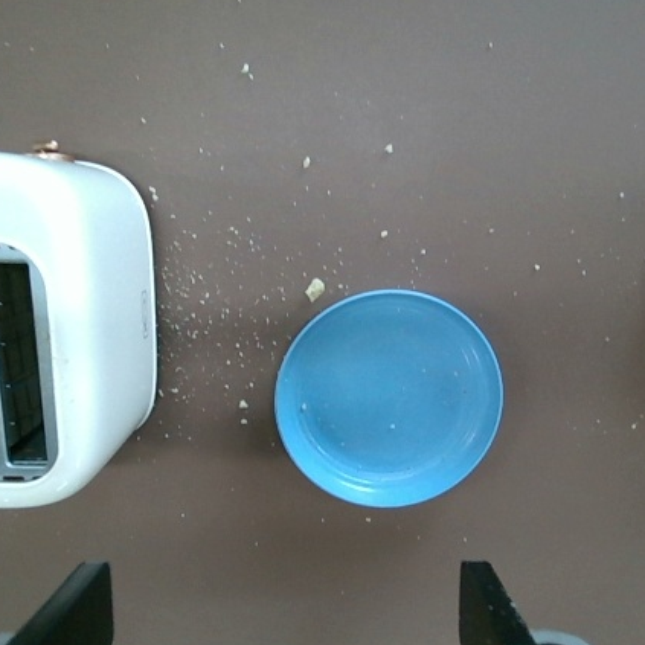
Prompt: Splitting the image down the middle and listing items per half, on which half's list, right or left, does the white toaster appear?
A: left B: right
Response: A: left

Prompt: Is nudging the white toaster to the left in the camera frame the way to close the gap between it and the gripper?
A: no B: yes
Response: A: no

